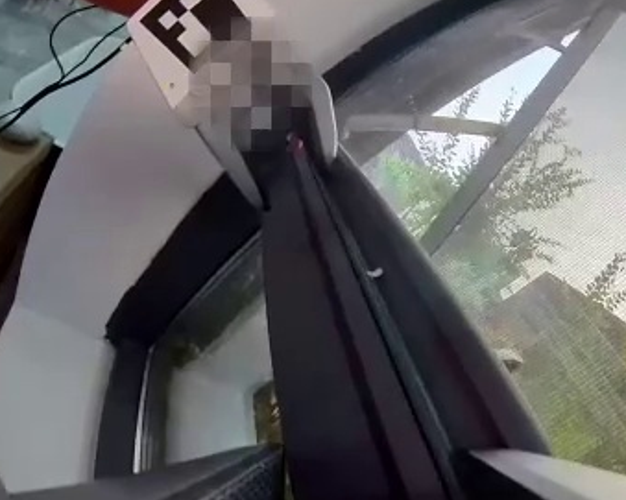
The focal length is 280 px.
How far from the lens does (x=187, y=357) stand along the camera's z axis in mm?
751

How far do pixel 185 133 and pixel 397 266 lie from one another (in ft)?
1.46

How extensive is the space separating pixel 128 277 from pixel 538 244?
0.80 m

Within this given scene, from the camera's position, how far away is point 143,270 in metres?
0.57

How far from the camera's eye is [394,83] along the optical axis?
0.42m

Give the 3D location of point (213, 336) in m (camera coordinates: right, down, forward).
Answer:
(-0.268, 0.218, 0.718)

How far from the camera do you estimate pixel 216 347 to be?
2.445 ft

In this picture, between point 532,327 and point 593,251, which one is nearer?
point 593,251

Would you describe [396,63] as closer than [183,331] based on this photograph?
Yes

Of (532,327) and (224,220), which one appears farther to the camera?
(224,220)

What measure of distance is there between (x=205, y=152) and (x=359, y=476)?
19.52 inches

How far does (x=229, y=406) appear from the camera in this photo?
0.80 meters

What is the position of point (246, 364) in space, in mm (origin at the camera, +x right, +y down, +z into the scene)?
(-210, 336, 810)

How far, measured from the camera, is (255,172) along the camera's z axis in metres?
0.25

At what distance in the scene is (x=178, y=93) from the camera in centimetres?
19.2

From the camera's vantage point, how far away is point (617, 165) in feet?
0.95

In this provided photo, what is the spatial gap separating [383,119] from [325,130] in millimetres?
263

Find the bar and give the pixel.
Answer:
(357, 377)
